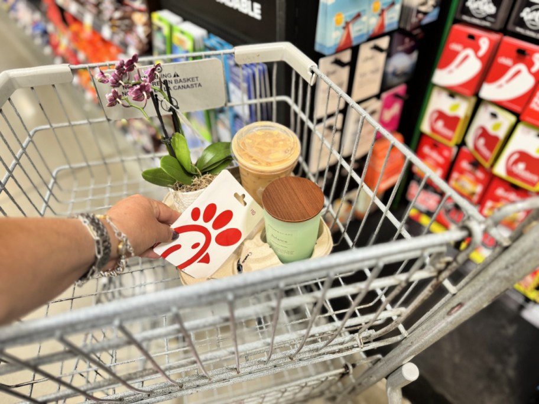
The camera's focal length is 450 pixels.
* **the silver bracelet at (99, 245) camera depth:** 0.447 metres.
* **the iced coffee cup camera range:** 0.609 metres.
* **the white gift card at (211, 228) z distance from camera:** 0.579 metres.
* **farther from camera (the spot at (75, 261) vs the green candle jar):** The green candle jar.
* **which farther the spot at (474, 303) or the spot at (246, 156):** The spot at (246, 156).
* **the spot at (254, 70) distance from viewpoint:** 0.792 metres.
